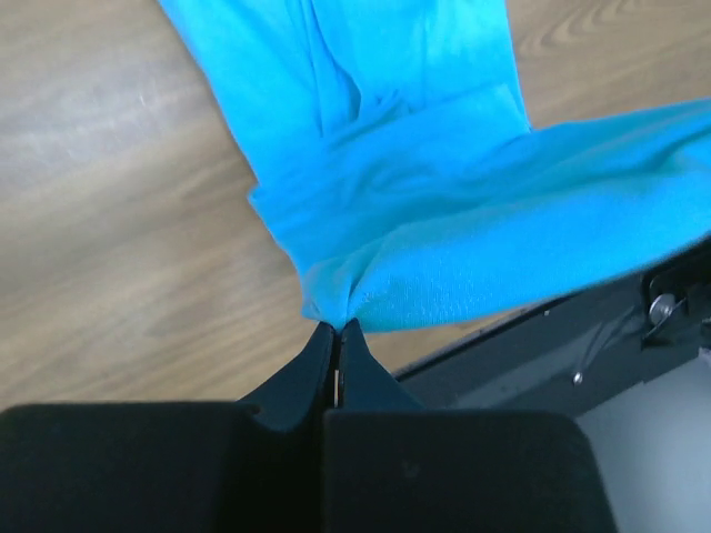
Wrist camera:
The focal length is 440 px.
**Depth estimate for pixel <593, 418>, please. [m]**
Close to 0.422 m.

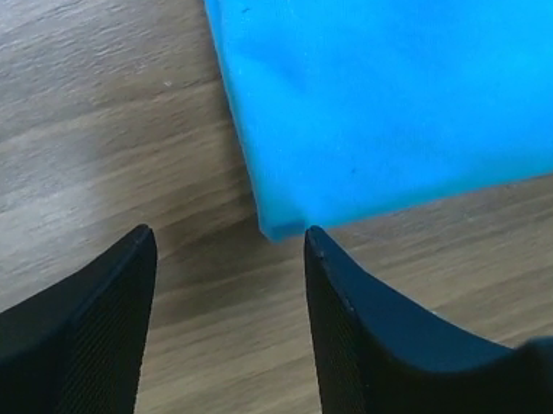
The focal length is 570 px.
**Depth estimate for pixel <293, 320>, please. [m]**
Close to 0.179 m.

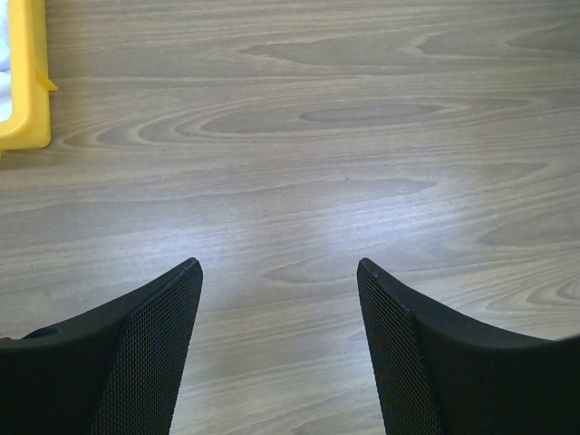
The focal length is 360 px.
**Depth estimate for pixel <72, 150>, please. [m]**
Close to 0.313 m.

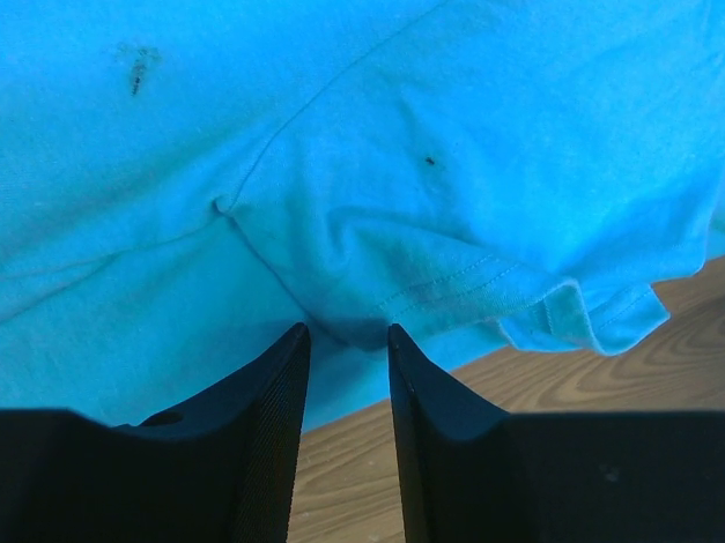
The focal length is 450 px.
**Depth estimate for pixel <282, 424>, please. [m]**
Close to 0.102 m.

